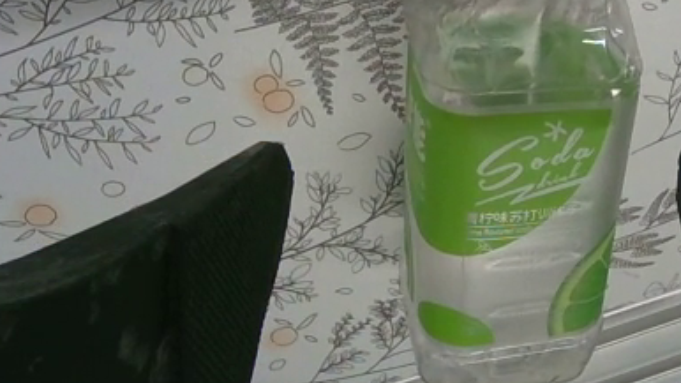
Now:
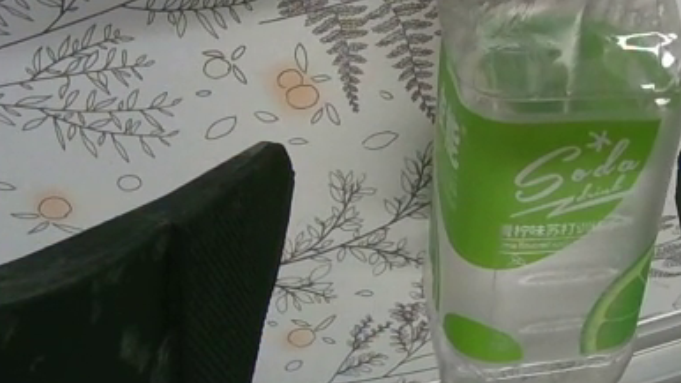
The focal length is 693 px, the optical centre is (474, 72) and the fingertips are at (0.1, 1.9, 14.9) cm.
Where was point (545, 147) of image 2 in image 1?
[505, 138]
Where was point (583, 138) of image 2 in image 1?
[540, 128]
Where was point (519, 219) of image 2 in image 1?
[483, 207]
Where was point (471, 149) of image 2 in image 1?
[436, 142]
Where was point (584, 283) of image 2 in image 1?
[548, 267]
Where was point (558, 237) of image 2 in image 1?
[521, 223]
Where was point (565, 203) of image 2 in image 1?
[526, 191]
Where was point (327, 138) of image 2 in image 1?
[303, 140]
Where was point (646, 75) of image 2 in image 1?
[600, 68]
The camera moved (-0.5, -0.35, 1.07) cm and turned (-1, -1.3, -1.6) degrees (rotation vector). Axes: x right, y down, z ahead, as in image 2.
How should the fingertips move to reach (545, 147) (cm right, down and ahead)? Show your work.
In image 1: (505, 138)
Lens distortion: small
Corrected for the turn = (505, 138) rotated by (1, 1.3, 1.6) degrees = (519, 127)
Disparity in x = 519 - 545 = -26 px
Pixels from centre = 519 - 474 = 45 px
Depth = (focal length * move right - pixels from centre * move ahead) / disparity = (693 * (-0.5) - 45 * 1.07) / (-26) = (-346.5 - 48.15) / (-26) = -394.65 / (-26) = 15.2 cm
Right of the camera = (x - centre x) * depth / focal length = (545 - 474) * 15.2 / 693 = 1.6 cm
Down from the camera = (y - centre y) * depth / focal length = (147 - 72) * 15.2 / 693 = 1.6 cm
From the fingertips = (right, down, depth) - fingertips = (1.6, 1.6, 15.2) - (0.1, 1.9, 14.9) = (1.5, -0.3, 0.3) cm
Between the fingers? yes
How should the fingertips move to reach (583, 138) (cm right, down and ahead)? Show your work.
In image 1: (540, 128)
Lens distortion: small
Corrected for the turn = (540, 128) rotated by (1, 1.3, 1.6) degrees = (554, 118)
Disparity in x = 554 - 583 = -29 px
Pixels from centre = 554 - 474 = 80 px
Depth = (focal length * move right - pixels from centre * move ahead) / disparity = (693 * (-0.5) - 80 * 1.07) / (-29) = (-346.5 - 85.6) / (-29) = -432.1 / (-29) = 14.9 cm
Right of the camera = (x - centre x) * depth / focal length = (583 - 474) * 14.9 / 693 = 2.3 cm
Down from the camera = (y - centre y) * depth / focal length = (138 - 72) * 14.9 / 693 = 1.4 cm
From the fingertips = (right, down, depth) - fingertips = (2.3, 1.4, 14.9) - (0.1, 1.9, 14.9) = (2.2, -0.5, 0.0) cm
Between the fingers? maybe
